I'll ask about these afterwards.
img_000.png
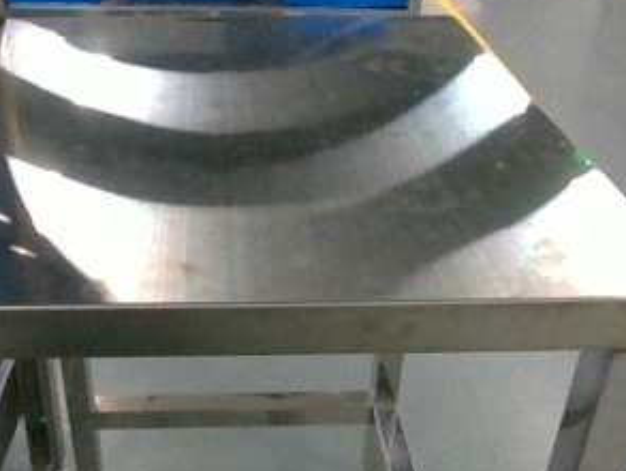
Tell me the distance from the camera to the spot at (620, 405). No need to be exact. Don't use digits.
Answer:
twenty-three inches
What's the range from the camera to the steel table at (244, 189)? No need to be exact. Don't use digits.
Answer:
twenty-five inches
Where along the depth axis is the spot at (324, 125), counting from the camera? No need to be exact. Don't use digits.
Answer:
thirty inches
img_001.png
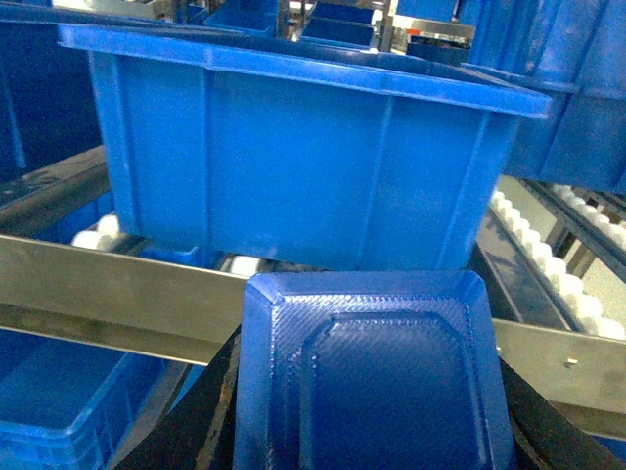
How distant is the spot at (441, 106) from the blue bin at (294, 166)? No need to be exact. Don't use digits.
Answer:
four inches
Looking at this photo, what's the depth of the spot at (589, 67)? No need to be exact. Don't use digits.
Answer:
twenty-five inches
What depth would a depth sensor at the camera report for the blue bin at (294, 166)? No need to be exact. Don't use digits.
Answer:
twelve inches
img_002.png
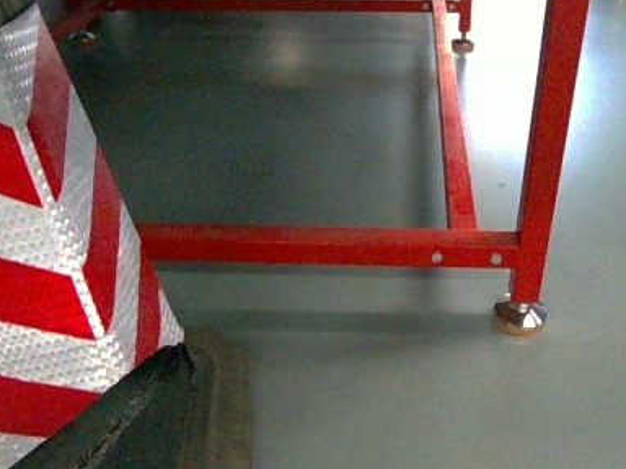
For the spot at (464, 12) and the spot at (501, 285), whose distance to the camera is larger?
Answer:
the spot at (464, 12)
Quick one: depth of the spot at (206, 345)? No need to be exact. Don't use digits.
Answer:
thirty-six inches
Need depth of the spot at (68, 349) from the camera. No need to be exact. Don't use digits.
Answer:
twenty-three inches
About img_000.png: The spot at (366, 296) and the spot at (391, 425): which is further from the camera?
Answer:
the spot at (391, 425)
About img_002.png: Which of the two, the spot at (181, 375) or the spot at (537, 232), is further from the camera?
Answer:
the spot at (537, 232)
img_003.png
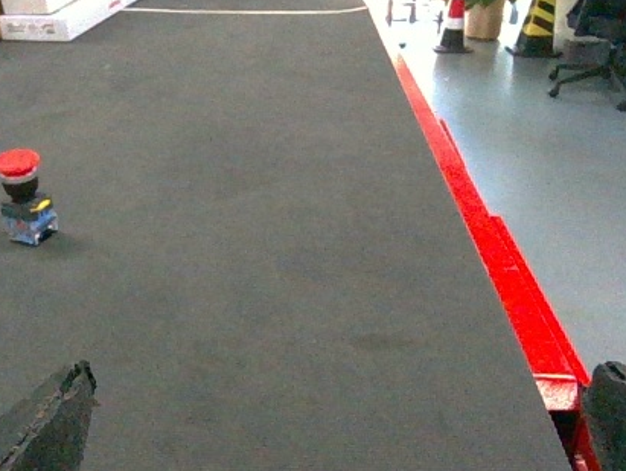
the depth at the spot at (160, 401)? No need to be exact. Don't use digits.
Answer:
fifteen inches
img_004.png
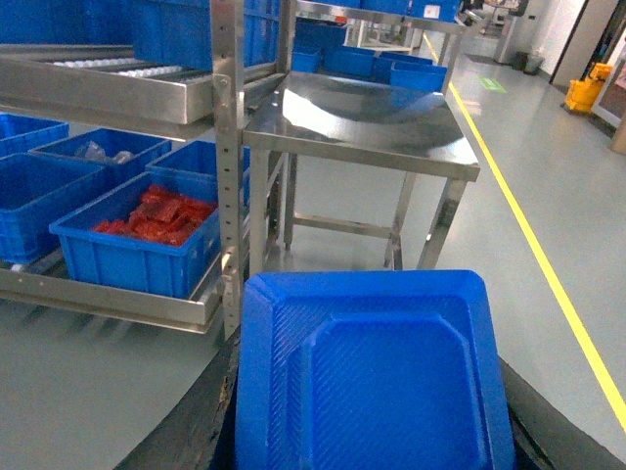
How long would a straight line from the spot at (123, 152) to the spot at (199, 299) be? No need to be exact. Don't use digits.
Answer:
thirty-seven inches
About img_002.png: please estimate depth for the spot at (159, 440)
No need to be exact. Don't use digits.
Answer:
four inches
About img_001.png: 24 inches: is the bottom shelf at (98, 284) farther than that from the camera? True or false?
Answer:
false
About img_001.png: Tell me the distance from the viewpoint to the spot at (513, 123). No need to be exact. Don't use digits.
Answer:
eleven inches
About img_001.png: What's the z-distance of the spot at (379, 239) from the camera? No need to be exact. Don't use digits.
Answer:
thirteen inches
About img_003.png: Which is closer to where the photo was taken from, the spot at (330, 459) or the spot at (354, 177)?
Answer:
the spot at (330, 459)
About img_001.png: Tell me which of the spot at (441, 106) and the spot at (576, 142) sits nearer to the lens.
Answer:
the spot at (441, 106)
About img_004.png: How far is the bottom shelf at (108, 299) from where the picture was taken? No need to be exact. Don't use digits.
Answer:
forty-one inches
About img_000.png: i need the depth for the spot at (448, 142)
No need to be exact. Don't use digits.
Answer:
twenty-nine inches
